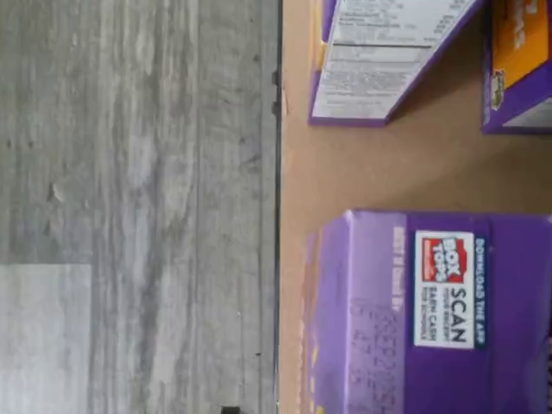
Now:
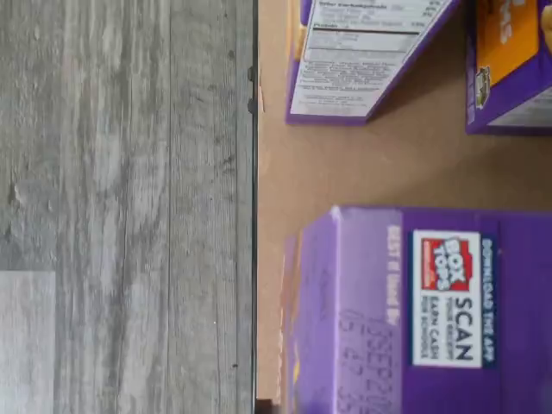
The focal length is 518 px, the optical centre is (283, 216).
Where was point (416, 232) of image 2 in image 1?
[417, 232]
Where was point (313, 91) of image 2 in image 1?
[334, 97]
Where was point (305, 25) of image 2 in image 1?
[326, 42]
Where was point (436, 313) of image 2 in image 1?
[435, 301]
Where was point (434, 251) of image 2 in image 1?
[433, 248]
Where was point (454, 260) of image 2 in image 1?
[451, 257]
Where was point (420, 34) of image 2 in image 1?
[432, 48]
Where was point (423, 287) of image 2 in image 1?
[423, 279]
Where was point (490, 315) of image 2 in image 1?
[481, 303]
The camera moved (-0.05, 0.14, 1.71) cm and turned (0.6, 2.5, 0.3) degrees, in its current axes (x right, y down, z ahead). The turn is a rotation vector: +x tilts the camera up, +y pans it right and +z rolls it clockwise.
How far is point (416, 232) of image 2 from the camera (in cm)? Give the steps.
Same point in image 1: (417, 232)
Lens distortion: small
Corrected for the turn = (417, 232) rotated by (-0.6, -2.5, -0.3) degrees = (393, 237)
Shift in x = 393 - 416 = -23 px
Pixels from centre = 393 - 283 = 110 px
Depth = (focal length * move right - pixels from centre * move ahead) / shift = (518 * (-0.05) - 110 * 1.71) / (-23) = (-25.9 - 188.1) / (-23) = -214 / (-23) = 9.3 cm
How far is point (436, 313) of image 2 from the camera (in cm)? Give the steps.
Same point in image 1: (435, 301)
Lens distortion: small
Corrected for the turn = (435, 301) rotated by (-0.6, -2.5, -0.3) degrees = (411, 305)
Shift in x = 411 - 436 = -25 px
Pixels from centre = 411 - 283 = 128 px
Depth = (focal length * move right - pixels from centre * move ahead) / shift = (518 * (-0.05) - 128 * 1.71) / (-25) = (-25.9 - 218.88) / (-25) = -244.78 / (-25) = 9.8 cm
